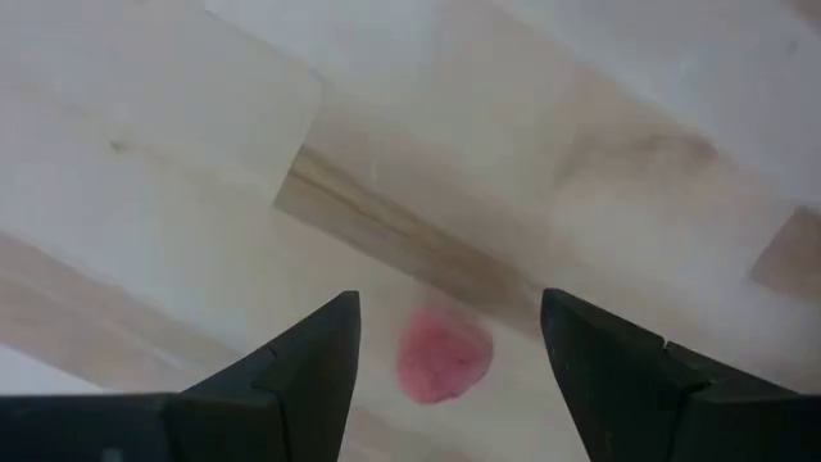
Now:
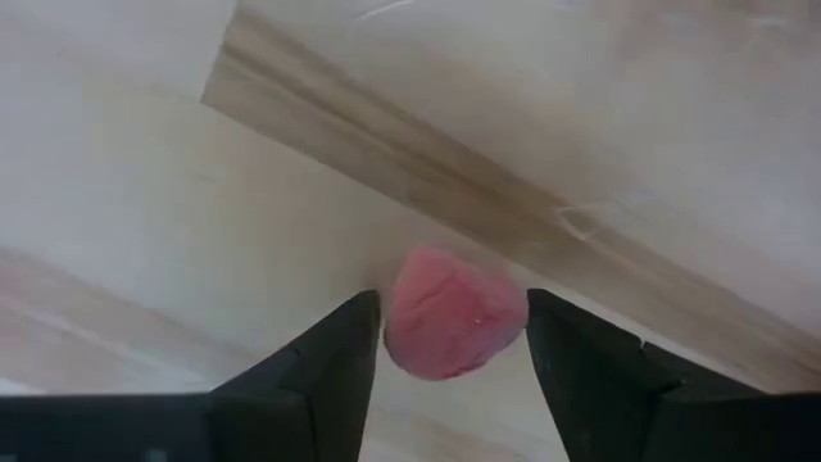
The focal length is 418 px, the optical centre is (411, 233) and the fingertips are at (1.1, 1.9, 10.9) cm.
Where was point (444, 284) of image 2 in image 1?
[436, 333]
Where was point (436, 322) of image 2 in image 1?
[428, 360]
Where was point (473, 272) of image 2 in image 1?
[459, 325]
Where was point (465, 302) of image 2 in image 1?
[450, 347]
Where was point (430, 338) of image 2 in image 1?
[422, 372]
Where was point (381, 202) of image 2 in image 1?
[392, 273]
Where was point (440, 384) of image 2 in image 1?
[429, 407]
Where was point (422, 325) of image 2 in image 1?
[417, 362]
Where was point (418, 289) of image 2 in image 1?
[416, 335]
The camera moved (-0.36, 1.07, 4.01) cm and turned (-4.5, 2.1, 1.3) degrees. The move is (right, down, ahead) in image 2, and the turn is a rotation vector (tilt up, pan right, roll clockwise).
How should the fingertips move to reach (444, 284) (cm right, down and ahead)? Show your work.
Match in image 1: (436, 333)
Lens distortion: small
With the camera's turn undone = (436, 333) rotated by (4.5, -2.1, -1.3) degrees = (422, 298)
Parallax in x = 422 - 444 = -22 px
Pixels from centre = 422 - 411 = 11 px
Depth = (focal length · move right - pixels from centre · move ahead) / parallax = (418 · (-0.36) - 11 · 4.01) / (-22) = (-150.48 - 44.11) / (-22) = -194.59 / (-22) = 8.8 cm
Right of the camera = (x - centre x) · depth / focal length = (444 - 411) · 8.8 / 418 = 0.7 cm
Down from the camera = (y - centre y) · depth / focal length = (284 - 233) · 8.8 / 418 = 1.1 cm
Offset = (right, down, depth) - fingertips = (0.7, 1.1, 8.8) - (1.1, 1.9, 10.9) = (-0.4, -0.8, -2.1) cm
Between the fingers? maybe
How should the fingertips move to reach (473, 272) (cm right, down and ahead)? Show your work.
Match in image 1: (459, 325)
Lens distortion: small
With the camera's turn undone = (459, 325) rotated by (4.5, -2.1, -1.3) degrees = (445, 290)
Parallax in x = 445 - 473 = -28 px
Pixels from centre = 445 - 411 = 34 px
Depth = (focal length · move right - pixels from centre · move ahead) / parallax = (418 · (-0.36) - 34 · 4.01) / (-28) = (-150.48 - 136.34) / (-28) = -286.82 / (-28) = 10.2 cm
Right of the camera = (x - centre x) · depth / focal length = (473 - 411) · 10.2 / 418 = 1.5 cm
Down from the camera = (y - centre y) · depth / focal length = (272 - 233) · 10.2 / 418 = 1.0 cm
Offset = (right, down, depth) - fingertips = (1.5, 1.0, 10.2) - (1.1, 1.9, 10.9) = (0.4, -0.9, -0.7) cm
Between the fingers? maybe
